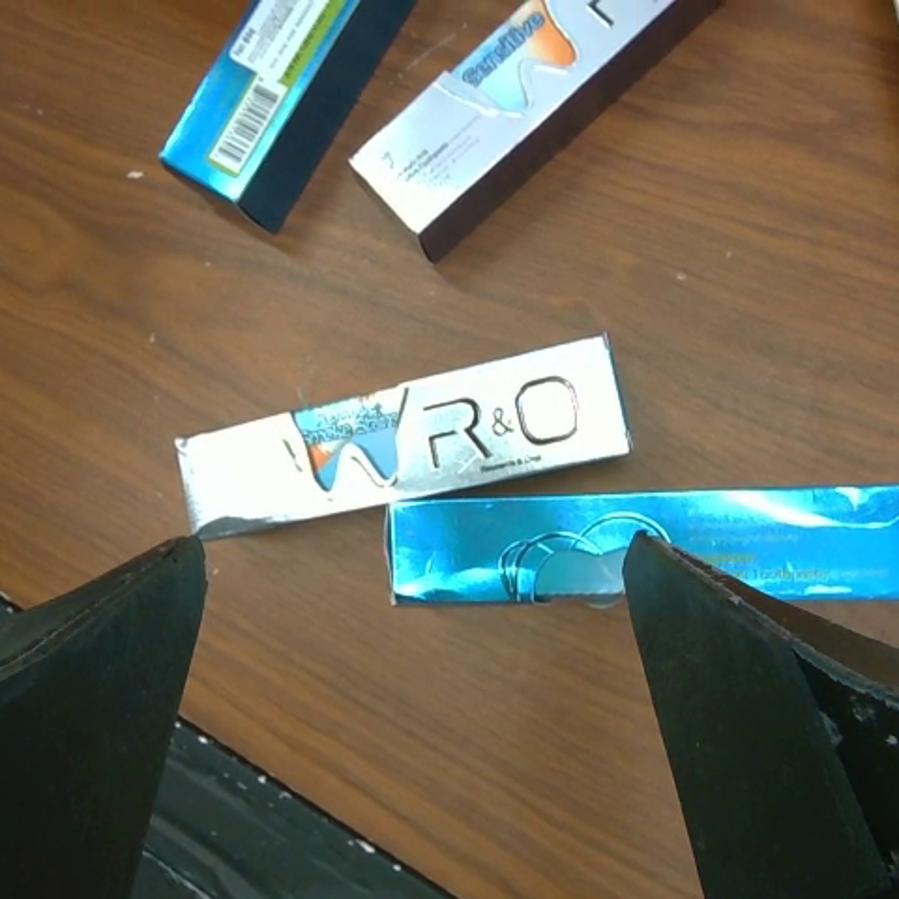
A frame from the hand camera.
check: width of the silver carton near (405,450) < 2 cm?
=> nope
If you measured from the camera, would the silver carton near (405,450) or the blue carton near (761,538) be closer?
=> blue carton
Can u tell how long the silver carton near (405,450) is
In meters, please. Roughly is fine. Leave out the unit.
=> 0.18
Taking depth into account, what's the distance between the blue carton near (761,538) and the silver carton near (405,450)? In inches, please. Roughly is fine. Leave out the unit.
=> 5
